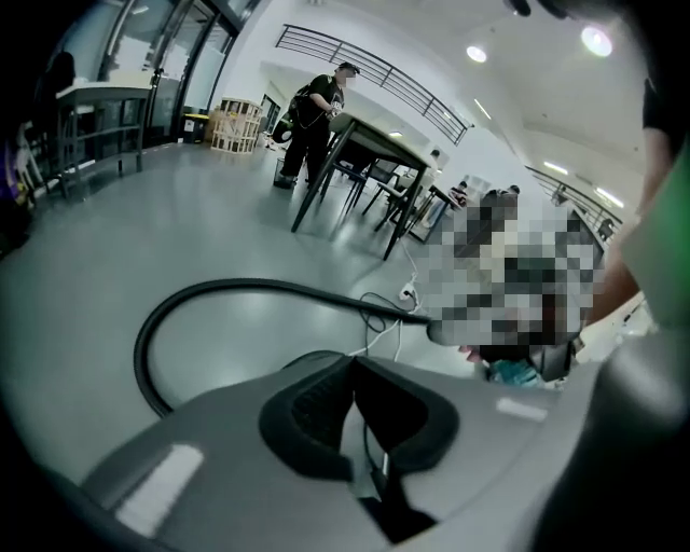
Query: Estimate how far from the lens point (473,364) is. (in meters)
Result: 0.806 meters
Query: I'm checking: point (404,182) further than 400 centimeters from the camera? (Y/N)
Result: N
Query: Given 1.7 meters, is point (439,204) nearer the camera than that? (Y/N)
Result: N
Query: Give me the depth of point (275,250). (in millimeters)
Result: 768 millimeters
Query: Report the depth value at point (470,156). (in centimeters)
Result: 348.5 centimeters
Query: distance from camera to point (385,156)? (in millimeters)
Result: 1364 millimeters
